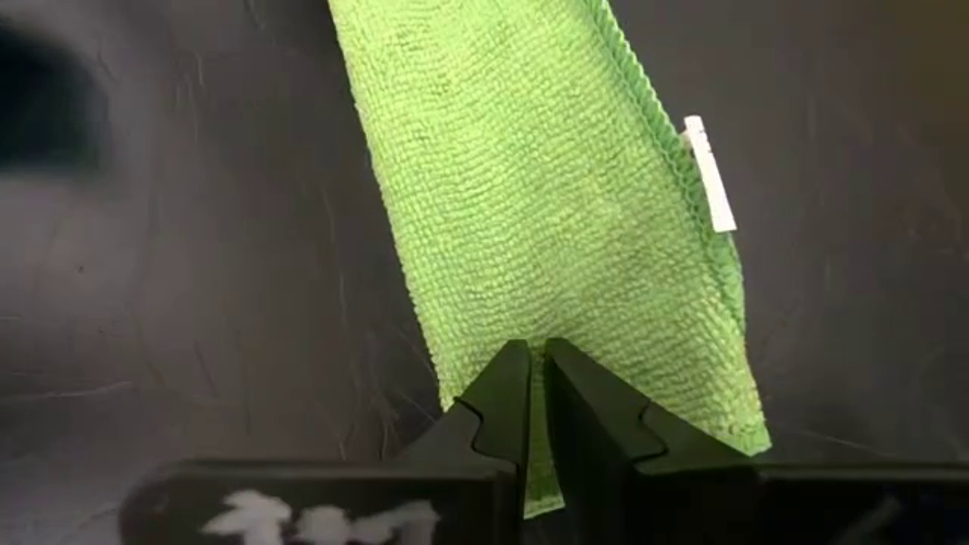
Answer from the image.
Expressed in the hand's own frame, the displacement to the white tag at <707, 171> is 39 mm right, 40 mm up and 13 mm forward.
